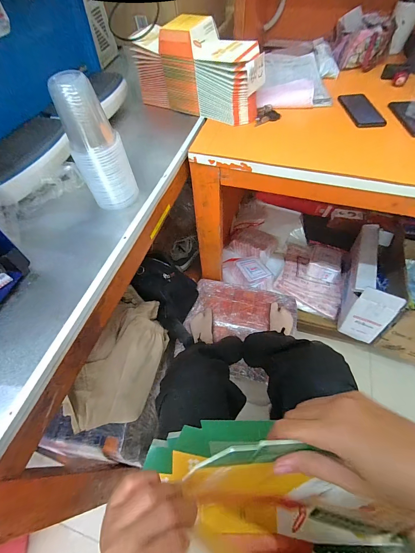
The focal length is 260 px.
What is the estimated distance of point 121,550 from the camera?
0.168m

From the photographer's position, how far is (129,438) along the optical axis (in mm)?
649

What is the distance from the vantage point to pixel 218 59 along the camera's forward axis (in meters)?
0.582

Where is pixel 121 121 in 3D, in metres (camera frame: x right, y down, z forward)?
(-0.252, -0.456, 0.768)

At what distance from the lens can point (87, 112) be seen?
0.415 metres

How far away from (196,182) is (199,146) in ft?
0.274

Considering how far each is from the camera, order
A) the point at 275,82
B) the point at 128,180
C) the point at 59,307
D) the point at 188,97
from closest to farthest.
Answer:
the point at 59,307 < the point at 128,180 < the point at 188,97 < the point at 275,82

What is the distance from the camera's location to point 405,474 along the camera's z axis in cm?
18.4

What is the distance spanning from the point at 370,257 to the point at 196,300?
689mm

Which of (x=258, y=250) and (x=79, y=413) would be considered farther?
(x=258, y=250)

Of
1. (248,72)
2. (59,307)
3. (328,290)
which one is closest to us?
(59,307)

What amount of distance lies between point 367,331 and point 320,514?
80.0cm

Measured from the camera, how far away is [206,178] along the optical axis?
0.670 m

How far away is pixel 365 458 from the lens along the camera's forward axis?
190mm

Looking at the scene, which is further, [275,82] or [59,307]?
[275,82]

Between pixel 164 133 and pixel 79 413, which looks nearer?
pixel 79 413

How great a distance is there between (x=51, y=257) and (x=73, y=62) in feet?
1.835

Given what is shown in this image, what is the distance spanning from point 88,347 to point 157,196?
0.326 meters

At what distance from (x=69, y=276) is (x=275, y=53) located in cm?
102.4

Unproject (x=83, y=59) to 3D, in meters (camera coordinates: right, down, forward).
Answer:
(-0.328, -0.575, 0.692)

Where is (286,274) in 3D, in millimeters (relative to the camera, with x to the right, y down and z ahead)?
(359, -10, 1189)

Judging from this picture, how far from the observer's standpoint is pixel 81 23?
2.152ft

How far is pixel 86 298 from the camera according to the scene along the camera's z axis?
16.14 inches
